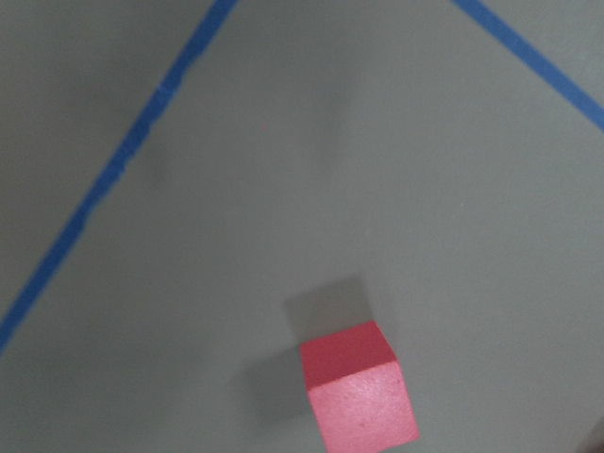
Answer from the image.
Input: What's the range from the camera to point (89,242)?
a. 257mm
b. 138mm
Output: a
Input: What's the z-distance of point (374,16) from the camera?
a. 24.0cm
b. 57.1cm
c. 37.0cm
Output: a
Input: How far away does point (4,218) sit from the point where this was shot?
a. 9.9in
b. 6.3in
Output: a
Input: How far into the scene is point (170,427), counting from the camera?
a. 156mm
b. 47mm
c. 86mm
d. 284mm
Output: d
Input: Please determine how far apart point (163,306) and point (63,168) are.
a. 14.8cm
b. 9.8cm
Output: b
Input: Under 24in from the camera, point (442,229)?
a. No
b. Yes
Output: b
